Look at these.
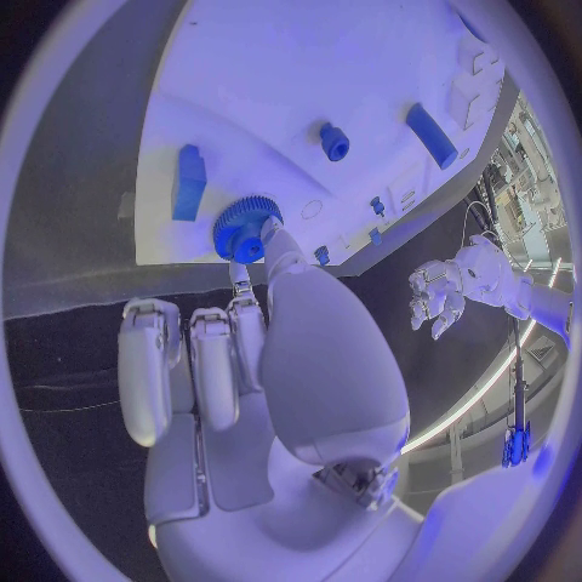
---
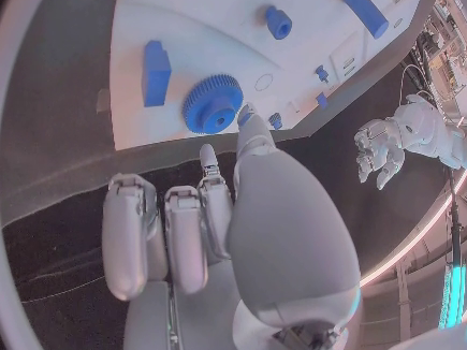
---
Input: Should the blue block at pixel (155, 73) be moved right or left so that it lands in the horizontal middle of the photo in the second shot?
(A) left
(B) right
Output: (B) right
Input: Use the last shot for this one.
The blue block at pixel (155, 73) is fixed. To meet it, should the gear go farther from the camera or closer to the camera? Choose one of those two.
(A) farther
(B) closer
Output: (B) closer
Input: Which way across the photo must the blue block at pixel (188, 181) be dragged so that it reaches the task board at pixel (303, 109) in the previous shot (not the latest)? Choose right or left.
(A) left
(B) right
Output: (B) right
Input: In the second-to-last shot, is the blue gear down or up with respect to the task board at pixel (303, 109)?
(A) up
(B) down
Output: (B) down
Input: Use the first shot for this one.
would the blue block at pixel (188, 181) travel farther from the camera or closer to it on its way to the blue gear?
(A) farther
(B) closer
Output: (A) farther
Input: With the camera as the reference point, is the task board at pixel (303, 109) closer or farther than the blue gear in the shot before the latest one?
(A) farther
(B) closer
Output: (B) closer
